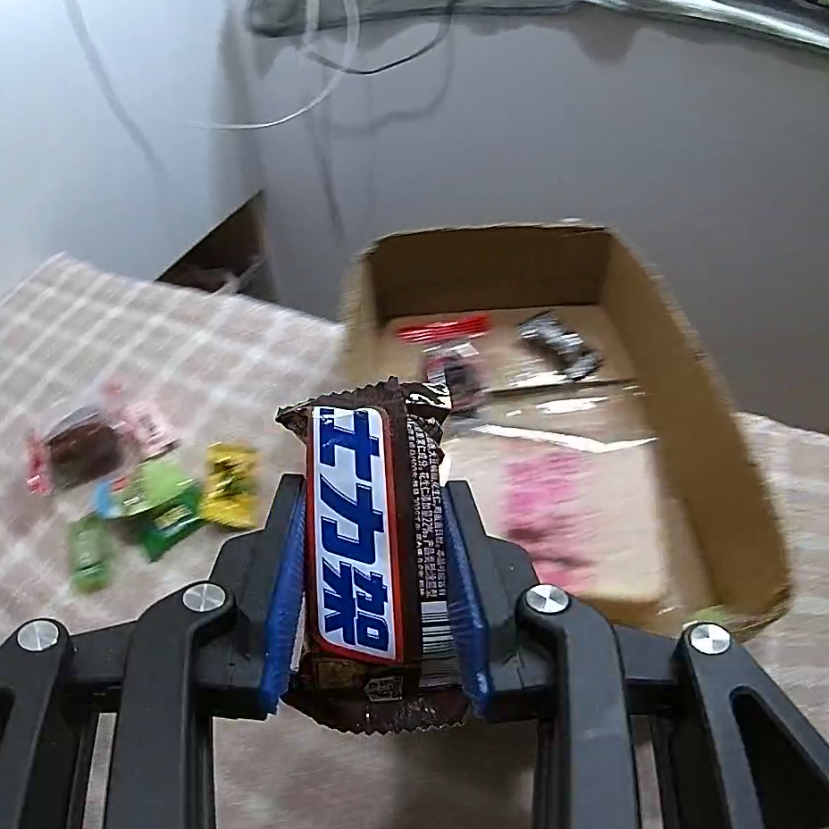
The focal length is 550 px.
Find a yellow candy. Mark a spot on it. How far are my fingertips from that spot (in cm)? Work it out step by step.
Where the fingertips would meet: at (372, 505), depth ~ 12.9 cm
Yellow candy: at (230, 488), depth ~ 27.8 cm
Ahead = object depth - fingertip depth = 27.8 - 12.9 = 14.9 cm
Right of the fingertips ~ -7.3 cm
Down from the fingertips ~ 3.4 cm
Total distance = sqrt(ahead**2 + right**2 + down**2) = sqrt(14.9**2 + (-7.3)**2 + 3.4**2) = 16.9 cm
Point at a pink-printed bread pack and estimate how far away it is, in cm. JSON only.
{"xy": [553, 512], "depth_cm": 20.9}
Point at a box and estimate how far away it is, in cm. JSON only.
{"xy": [724, 449], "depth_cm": 21.2}
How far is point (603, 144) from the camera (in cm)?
56.7
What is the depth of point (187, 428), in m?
0.321
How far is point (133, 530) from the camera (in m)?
0.269
